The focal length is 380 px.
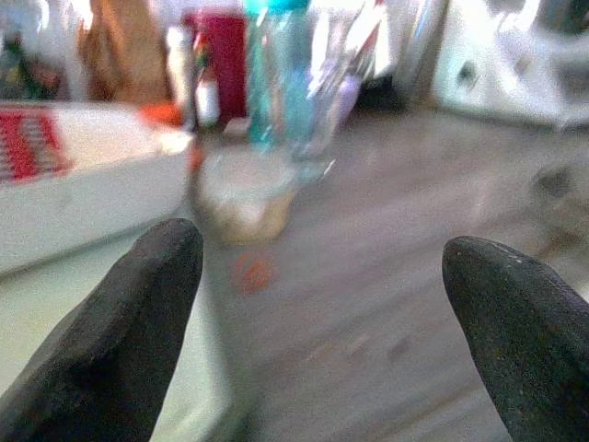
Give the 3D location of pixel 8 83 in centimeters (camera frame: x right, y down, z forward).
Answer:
(-34.9, -16.7, 44.9)

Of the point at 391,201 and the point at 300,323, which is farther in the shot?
the point at 391,201

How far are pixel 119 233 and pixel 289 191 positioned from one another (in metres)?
0.13

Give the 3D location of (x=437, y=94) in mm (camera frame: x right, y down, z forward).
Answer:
(268, -245, 717)

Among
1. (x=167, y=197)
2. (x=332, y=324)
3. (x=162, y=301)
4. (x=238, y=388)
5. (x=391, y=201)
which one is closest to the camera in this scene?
(x=162, y=301)

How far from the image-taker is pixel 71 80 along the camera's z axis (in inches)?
21.31

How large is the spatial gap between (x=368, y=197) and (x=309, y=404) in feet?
0.75

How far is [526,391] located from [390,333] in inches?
5.79

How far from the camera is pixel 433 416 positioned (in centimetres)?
16.7

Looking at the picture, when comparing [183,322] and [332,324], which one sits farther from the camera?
[332,324]

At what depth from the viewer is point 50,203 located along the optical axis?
0.22 metres

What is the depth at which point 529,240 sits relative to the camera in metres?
0.29

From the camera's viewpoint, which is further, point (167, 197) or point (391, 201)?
point (391, 201)

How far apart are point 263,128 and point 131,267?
0.36 metres

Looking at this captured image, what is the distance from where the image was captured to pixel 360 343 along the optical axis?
0.20 metres

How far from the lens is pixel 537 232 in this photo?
0.30 metres

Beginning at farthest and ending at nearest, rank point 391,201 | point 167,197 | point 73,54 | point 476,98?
point 476,98, point 73,54, point 391,201, point 167,197

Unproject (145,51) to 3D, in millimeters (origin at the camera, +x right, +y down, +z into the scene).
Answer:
(-227, -254, 554)

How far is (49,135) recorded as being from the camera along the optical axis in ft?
0.87

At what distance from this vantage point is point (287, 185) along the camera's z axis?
0.952 feet

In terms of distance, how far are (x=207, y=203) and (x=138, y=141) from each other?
0.08 m

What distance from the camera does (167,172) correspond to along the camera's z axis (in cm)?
27.0
